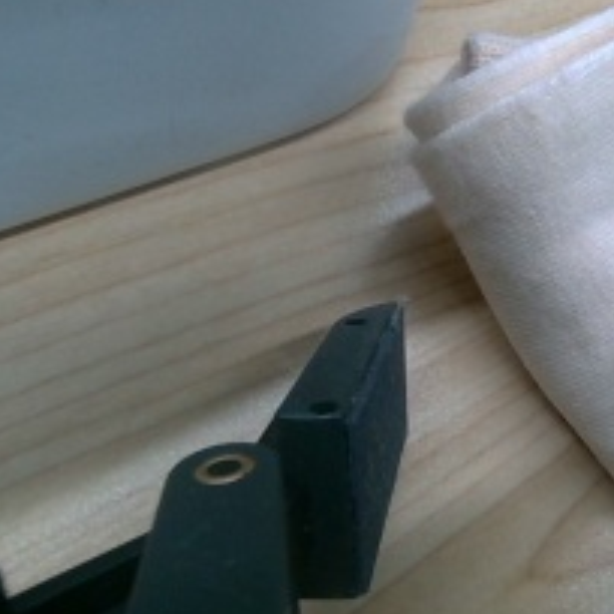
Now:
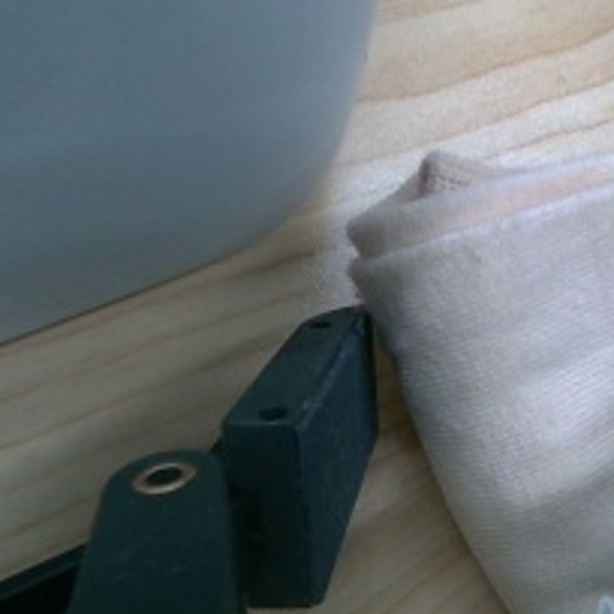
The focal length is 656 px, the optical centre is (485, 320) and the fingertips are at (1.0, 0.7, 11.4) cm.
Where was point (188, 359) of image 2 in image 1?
[278, 217]
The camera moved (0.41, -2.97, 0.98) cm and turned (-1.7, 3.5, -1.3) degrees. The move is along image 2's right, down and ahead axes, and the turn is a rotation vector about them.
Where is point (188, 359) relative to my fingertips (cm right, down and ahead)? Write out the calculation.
Match in image 1: (278, 217)
Lens distortion: small
Without the rotation = (278, 217) rotated by (1.7, -3.5, 1.3) degrees = (234, 189)
Parallax in y = 189 - 359 = -170 px
Pixels from centre = 189 - 320 = -131 px
Depth = (focal length * move down - pixels from centre * move ahead) / parallax = (656 * (-2.97) - (-131) * 0.98) / (-170) = (-1948.32 - (-128.38)) / (-170) = -1819.94 / (-170) = 10.7 cm
Right of the camera = (x - centre x) * depth / focal length = (188 - 485) * 10.7 / 656 = -4.8 cm
Down from the camera = (y - centre y) * depth / focal length = (359 - 320) * 10.7 / 656 = 0.6 cm
Offset = (right, down, depth) - fingertips = (-4.8, 0.6, 10.7) - (1.0, 0.7, 11.4) = (-5.8, -0.1, -0.7) cm
Would closing now pinch that exact spot? no
